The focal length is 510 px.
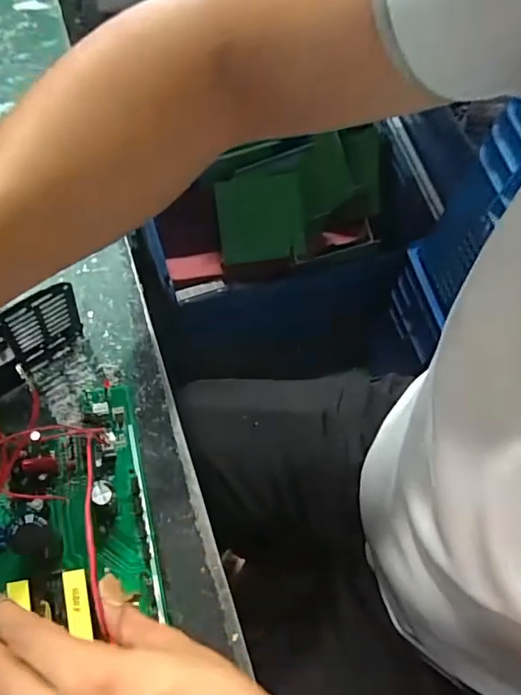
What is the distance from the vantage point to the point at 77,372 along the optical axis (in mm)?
355

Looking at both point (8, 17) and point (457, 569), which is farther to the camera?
point (8, 17)

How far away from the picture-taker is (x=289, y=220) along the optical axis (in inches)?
46.16

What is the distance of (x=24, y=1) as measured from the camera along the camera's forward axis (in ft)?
1.73

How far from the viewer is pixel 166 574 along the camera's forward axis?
301 mm

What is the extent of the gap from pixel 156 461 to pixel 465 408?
0.630ft

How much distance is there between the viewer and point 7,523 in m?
0.29

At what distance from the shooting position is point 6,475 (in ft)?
0.92

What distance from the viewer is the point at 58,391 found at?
0.35 m

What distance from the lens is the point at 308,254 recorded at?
1154 millimetres

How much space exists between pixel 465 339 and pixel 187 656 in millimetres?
234

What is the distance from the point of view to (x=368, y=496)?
0.45 m

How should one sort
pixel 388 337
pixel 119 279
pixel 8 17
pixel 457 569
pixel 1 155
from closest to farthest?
pixel 1 155 → pixel 457 569 → pixel 119 279 → pixel 8 17 → pixel 388 337

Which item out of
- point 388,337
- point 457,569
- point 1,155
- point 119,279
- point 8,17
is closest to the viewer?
point 1,155

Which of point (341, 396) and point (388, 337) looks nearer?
point (341, 396)

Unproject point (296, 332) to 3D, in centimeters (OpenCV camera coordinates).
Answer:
(6.4, -1.0, 119.7)

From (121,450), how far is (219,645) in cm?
14.0

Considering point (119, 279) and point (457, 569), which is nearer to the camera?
point (457, 569)

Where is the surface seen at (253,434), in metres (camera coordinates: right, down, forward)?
(-0.011, 0.100, 0.546)

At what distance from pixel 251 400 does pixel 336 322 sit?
2.169 feet

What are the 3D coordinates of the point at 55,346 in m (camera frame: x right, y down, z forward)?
(-0.150, 0.002, 0.359)

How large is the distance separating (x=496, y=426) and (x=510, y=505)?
1.82 inches

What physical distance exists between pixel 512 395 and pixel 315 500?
244 millimetres
